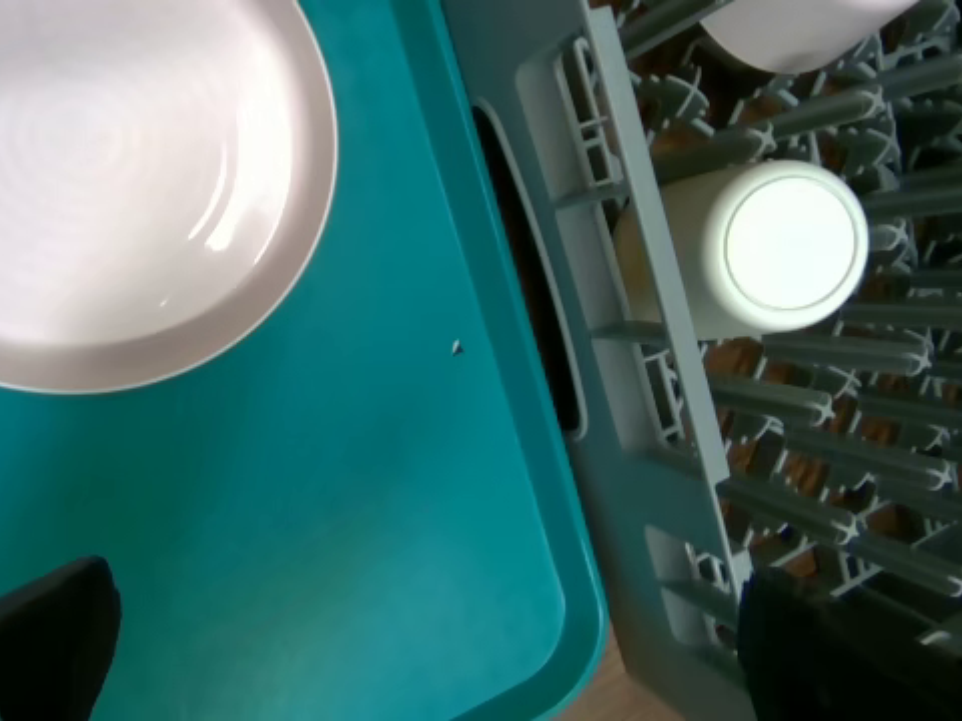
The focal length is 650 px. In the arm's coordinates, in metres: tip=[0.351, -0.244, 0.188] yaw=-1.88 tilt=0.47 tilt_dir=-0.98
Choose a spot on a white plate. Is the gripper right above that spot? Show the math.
White plate: pixel (61, 153)
Where the gripper would land: (292, 400)
Error right in the image: about -0.083 m
Error up in the image: about 0.096 m
Image right, in the arm's axes = (cos(yaw), sin(yaw)) = (cos(-1.88), sin(-1.88)) = (-0.304, -0.953)
Image up, in the arm's axes = (-sin(yaw), cos(yaw)) = (0.953, -0.304)
Move = error right * image right + error up * image up = -0.083 * (-0.304, -0.953) + 0.096 * (0.953, -0.304) = (0.117, 0.050) m
Target = tip + move = (0.351, -0.244) + (0.117, 0.050) = (0.468, -0.194) m
Length of the move = sqrt(0.117^2 + 0.050^2) = 0.127 m
Lined up (within 0.02 m)? 0.127 >= 0.02, so no
